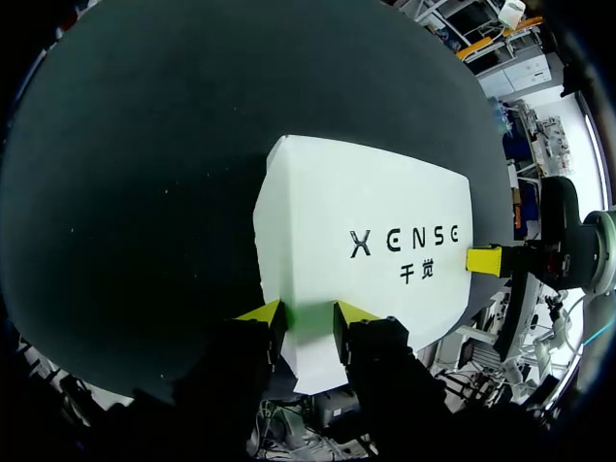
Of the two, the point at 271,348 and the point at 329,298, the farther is the point at 329,298.
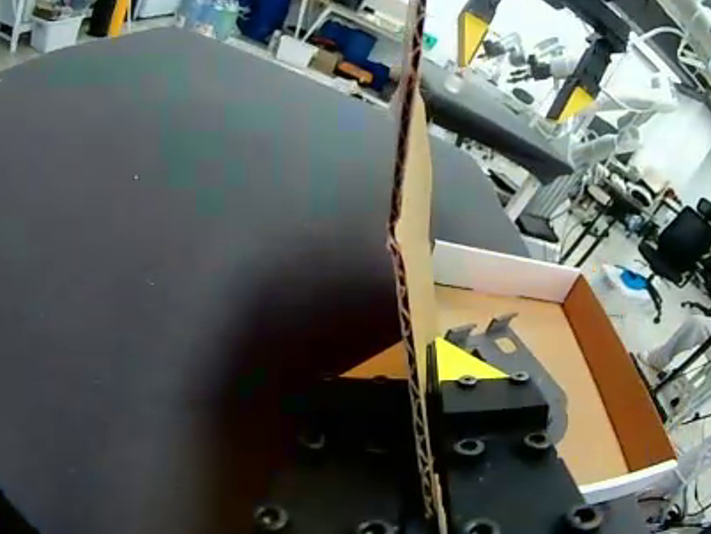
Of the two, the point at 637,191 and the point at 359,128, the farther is the point at 637,191.
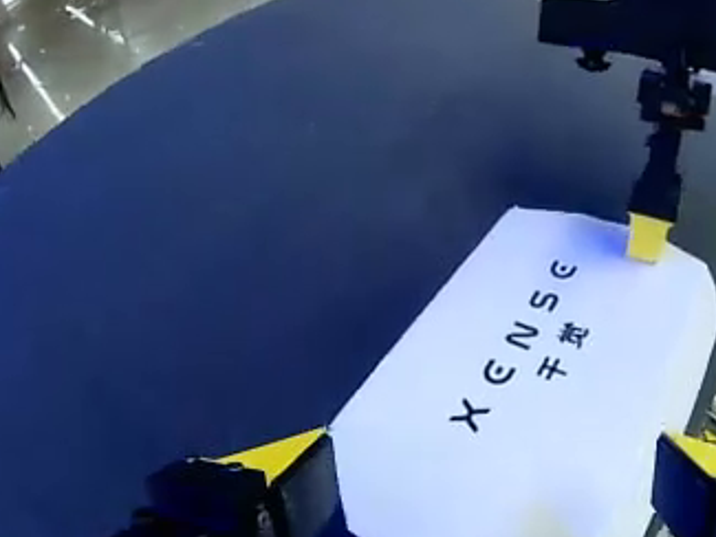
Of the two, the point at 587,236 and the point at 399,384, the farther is the point at 587,236.
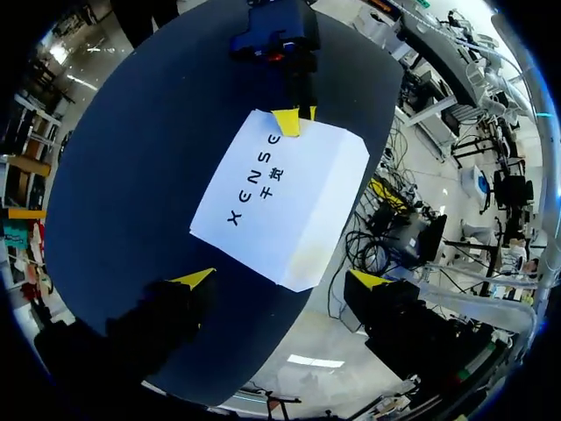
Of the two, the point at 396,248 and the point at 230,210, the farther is the point at 396,248.
